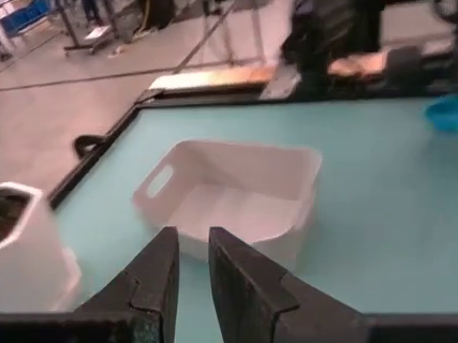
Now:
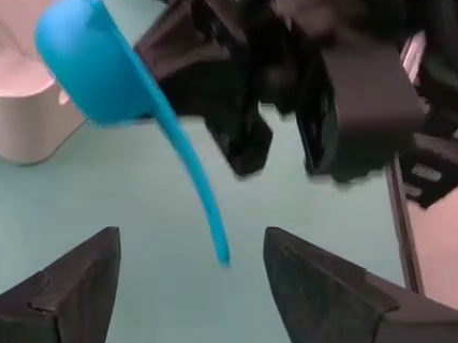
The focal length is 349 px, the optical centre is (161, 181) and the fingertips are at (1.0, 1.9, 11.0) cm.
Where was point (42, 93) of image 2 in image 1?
[283, 234]
